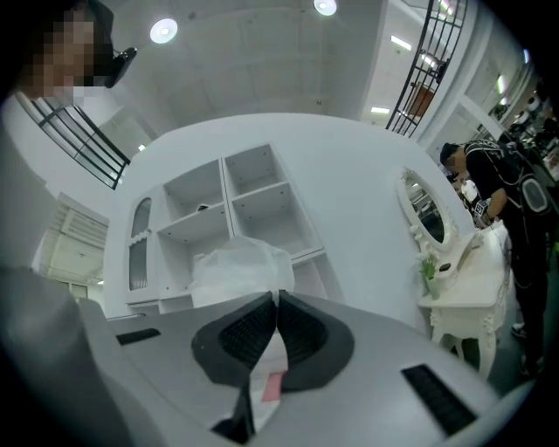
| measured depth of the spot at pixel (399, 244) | 61.7 cm |
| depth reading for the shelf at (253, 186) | 82.5 cm |
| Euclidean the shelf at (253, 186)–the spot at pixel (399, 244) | 97.0 cm |
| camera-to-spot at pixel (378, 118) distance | 334.0 cm |
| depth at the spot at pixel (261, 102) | 296.6 cm |
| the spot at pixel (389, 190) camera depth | 76.0 cm |
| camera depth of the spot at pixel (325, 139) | 99.5 cm |
